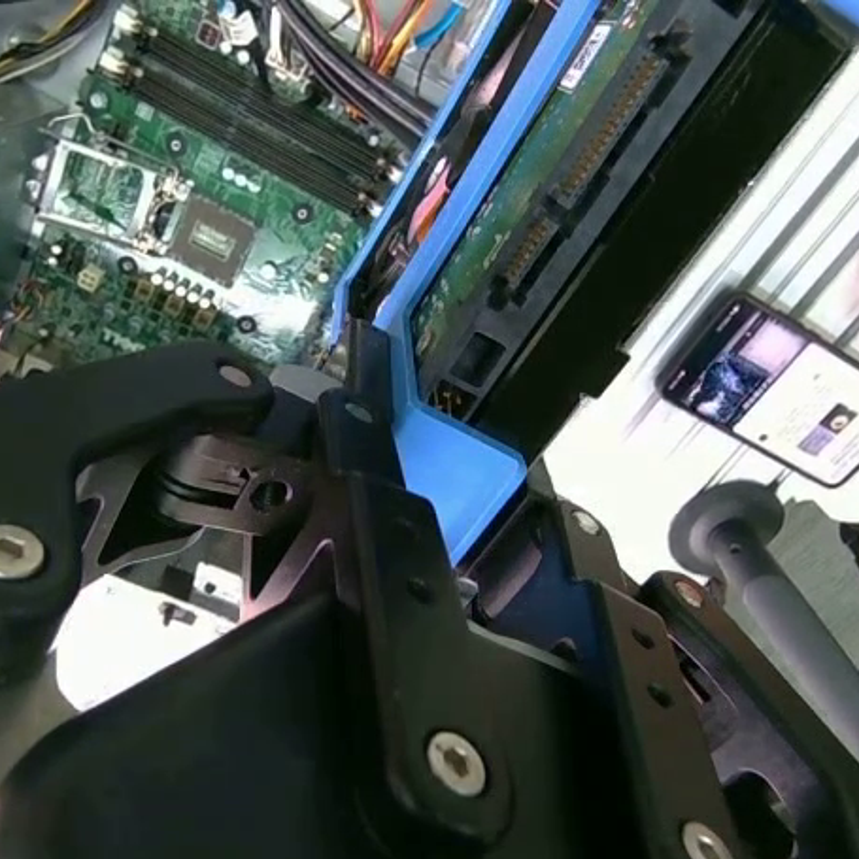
> Is the phone farther from the left or right edge of the photo?
left
> Once the picture is given a quarter turn to the left, is the phone positioned lower or higher than the small square chip at column 214, row 240?
higher
> If the small square chip at column 214, row 240 were knocked straight sideways toward the closer of the photo's left and right edges, which edge would it head for, right or left?
left
> If the items were listed from top to bottom as they appear in the image, would the small square chip at column 214, row 240 come after the phone?
no
